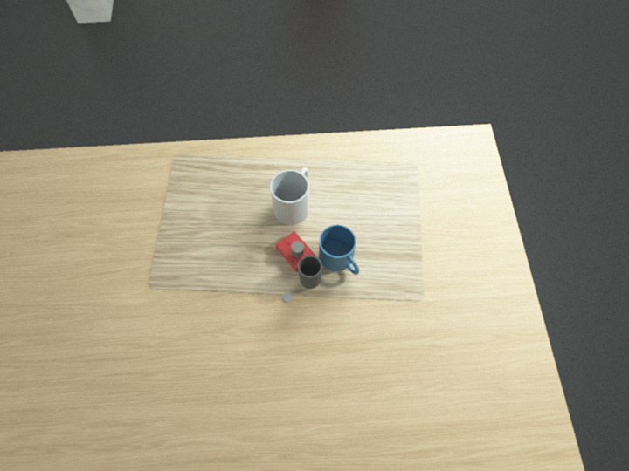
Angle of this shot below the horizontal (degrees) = 64
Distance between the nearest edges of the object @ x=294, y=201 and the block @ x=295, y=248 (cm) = 2.7
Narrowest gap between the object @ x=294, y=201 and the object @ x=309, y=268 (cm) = 11.7
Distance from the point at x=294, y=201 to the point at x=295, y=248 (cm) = 10.4
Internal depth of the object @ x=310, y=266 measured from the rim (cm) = 6.8
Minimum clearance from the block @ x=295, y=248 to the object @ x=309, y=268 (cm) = 0.8
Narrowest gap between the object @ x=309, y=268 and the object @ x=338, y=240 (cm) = 1.8
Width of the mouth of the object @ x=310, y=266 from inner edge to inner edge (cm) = 4.5
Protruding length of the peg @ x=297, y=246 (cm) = 2.6
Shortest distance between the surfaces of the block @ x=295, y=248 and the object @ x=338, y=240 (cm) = 0.9
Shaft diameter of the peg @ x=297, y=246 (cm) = 2.7
